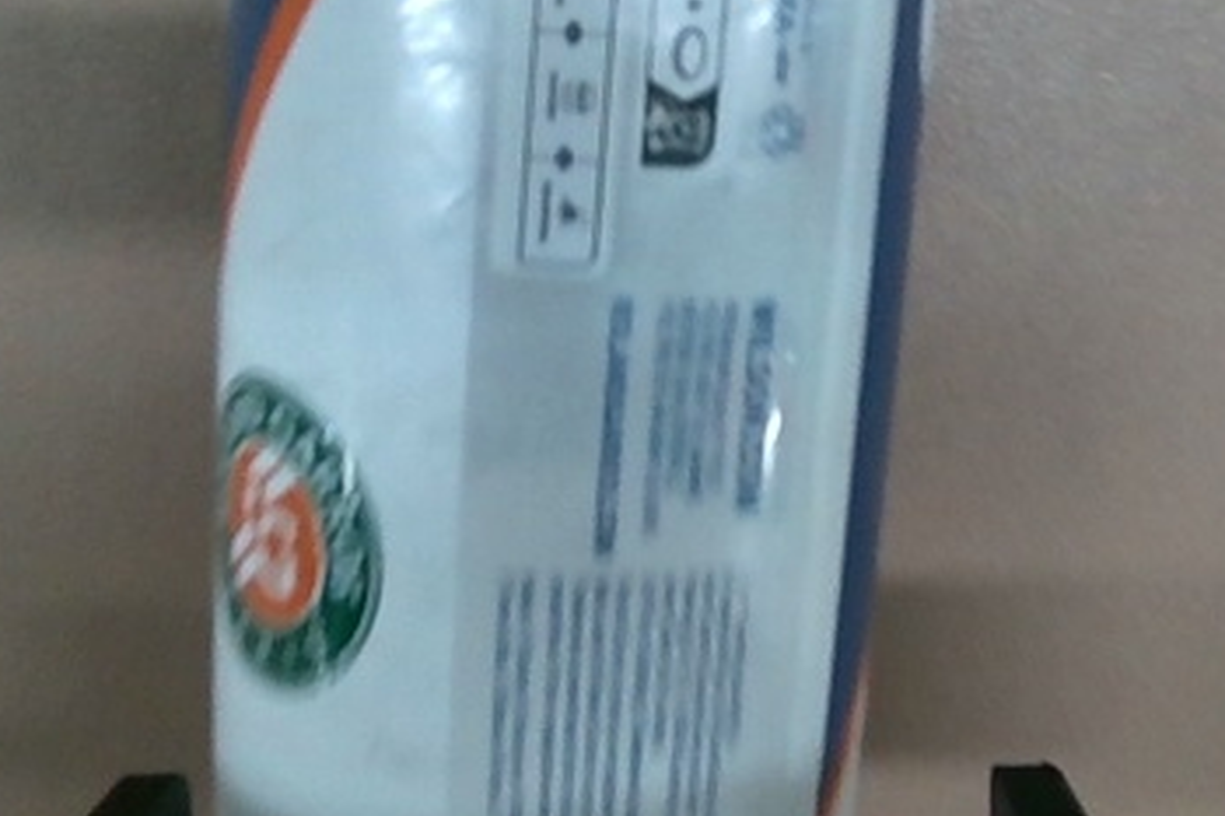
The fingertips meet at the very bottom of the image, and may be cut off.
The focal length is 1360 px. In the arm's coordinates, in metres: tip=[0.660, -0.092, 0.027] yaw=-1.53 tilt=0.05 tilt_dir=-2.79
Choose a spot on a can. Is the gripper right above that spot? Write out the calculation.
Can: pixel (575, 260)
Going straight down, the gripper lands at: (594, 793)
Offset right in the image ≈ 0.002 m
Offset up in the image ≈ 0.072 m
Image right, in the arm's axes = (cos(yaw), sin(yaw)) = (cos(-1.53), sin(-1.53)) = (0.041, -0.999)
Image up, in the arm's axes = (-sin(yaw), cos(yaw)) = (0.999, 0.041)
Move = offset right × image right + offset up × image up = 0.002 × (0.041, -0.999) + 0.072 × (0.999, 0.041) = (0.072, 0.001) m
Target = tip + move = (0.660, -0.092) + (0.072, 0.001) = (0.732, -0.091) m
Length of the move = √(0.072² + 0.001²) = 0.072 m
Lined up (within 0.02 m)? 0.072 ≥ 0.02, so no
